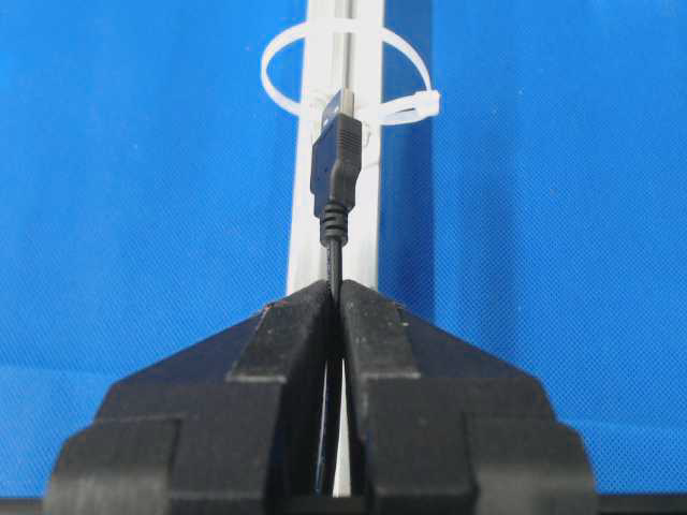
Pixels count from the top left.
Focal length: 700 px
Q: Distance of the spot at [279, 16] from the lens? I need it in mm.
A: 303 mm
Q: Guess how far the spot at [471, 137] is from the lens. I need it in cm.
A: 28.2 cm
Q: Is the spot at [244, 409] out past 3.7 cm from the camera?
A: yes
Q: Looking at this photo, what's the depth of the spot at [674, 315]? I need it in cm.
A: 25.2 cm
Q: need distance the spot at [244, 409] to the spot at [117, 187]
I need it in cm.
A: 20.3 cm
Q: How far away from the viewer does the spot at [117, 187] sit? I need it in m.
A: 0.269 m
